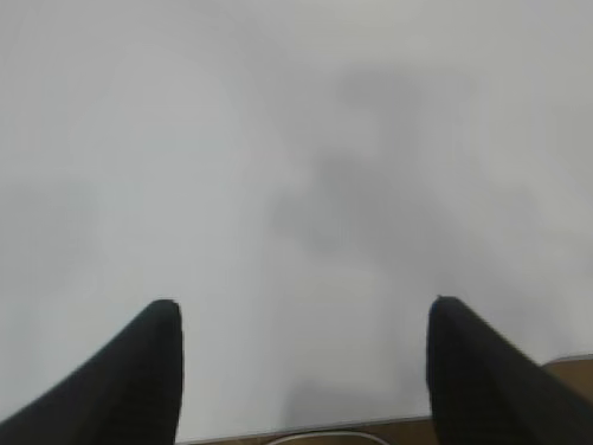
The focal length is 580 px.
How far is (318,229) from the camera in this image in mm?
338

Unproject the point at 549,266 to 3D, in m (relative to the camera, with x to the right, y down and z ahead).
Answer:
(0.145, 0.025, 0.336)

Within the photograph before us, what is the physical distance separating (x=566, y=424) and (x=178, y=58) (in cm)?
35.2

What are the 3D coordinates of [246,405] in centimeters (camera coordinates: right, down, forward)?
(-2.6, 9.4, 30.5)

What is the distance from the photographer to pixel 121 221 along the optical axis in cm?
33.4

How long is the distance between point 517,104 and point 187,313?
24.9 centimetres

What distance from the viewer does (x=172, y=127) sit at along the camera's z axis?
0.359m

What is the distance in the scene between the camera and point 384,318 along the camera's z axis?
1.045ft

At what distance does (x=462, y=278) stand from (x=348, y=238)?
0.067 meters

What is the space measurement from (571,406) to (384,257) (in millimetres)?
253

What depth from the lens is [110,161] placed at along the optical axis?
1.141ft

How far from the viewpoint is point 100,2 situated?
1.300ft

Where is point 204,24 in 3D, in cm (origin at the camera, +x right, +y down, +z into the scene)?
(-6.4, -13.7, 39.6)

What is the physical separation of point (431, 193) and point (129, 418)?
28.6cm

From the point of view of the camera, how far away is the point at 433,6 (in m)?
0.414

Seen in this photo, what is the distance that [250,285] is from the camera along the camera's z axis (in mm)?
329

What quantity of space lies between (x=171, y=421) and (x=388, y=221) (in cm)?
24.6

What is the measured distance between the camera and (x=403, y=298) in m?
0.324
